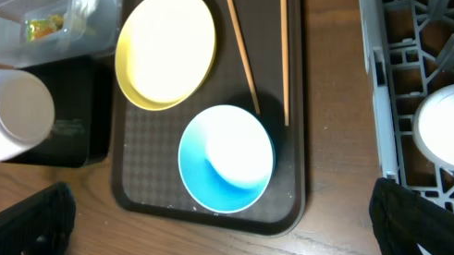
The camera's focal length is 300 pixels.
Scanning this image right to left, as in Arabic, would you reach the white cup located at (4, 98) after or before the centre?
after
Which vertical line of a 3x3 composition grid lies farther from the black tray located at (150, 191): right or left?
right
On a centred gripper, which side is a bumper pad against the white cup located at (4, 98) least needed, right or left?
right
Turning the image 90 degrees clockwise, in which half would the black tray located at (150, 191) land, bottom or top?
top
